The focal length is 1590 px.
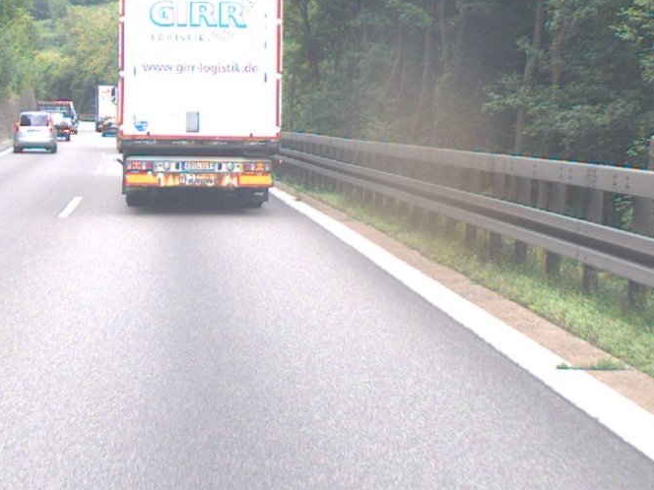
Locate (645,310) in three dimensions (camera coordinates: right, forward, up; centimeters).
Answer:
(237, 1205, -46)

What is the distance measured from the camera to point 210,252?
18.9 m

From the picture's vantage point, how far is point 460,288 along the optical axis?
49.0 ft

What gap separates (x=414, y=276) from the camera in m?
16.0

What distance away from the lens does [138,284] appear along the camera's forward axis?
15.2 m

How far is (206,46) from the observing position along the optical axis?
24009 mm

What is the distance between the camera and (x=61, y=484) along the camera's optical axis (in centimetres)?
687

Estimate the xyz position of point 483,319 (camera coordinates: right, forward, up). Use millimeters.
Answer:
(1234, 12756, -554)

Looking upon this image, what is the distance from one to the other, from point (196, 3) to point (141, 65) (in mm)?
1240

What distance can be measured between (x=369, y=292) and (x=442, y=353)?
12.2ft

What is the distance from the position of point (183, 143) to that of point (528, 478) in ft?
56.7

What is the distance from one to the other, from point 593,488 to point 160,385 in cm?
334

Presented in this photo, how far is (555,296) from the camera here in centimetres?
1354

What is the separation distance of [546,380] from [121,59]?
1483cm

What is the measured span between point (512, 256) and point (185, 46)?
8.39 metres

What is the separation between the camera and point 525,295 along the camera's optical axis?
45.7 ft

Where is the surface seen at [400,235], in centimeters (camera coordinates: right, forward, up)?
(97, 2129, 13)

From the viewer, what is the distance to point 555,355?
10.8 metres
